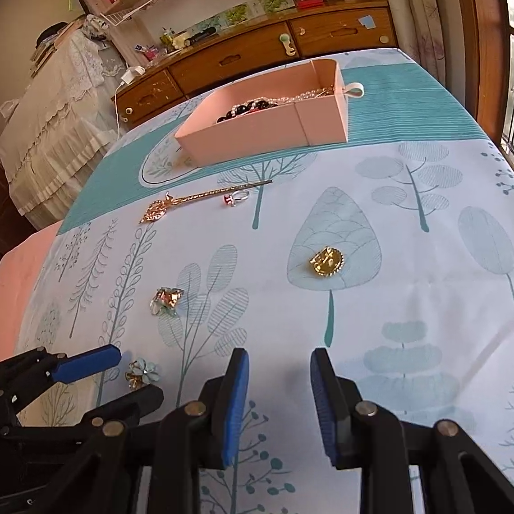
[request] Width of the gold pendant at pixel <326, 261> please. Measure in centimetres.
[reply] I'd put it at 2.0 cm.
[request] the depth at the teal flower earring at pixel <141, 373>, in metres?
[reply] 0.177 m or so.
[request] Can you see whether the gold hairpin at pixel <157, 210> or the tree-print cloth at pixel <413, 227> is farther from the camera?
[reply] The gold hairpin is more distant.
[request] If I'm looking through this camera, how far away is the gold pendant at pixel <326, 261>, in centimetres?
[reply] That's 16.5 cm.
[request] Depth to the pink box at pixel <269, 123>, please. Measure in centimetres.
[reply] I'd estimate 21.9 cm.
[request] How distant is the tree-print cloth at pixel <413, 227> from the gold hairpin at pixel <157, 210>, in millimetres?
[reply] Approximately 240 mm.
